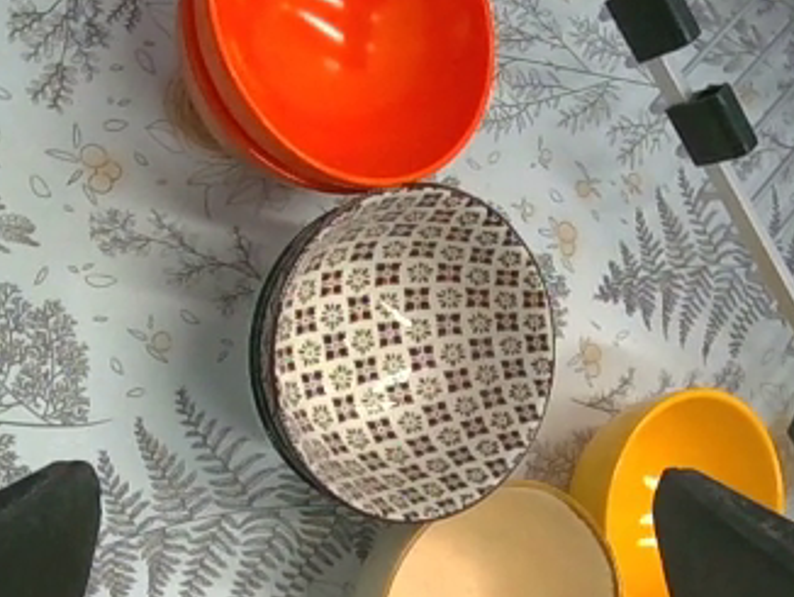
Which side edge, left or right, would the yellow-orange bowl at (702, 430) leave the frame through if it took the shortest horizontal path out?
right
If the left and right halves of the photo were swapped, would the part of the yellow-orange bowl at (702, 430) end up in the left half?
yes
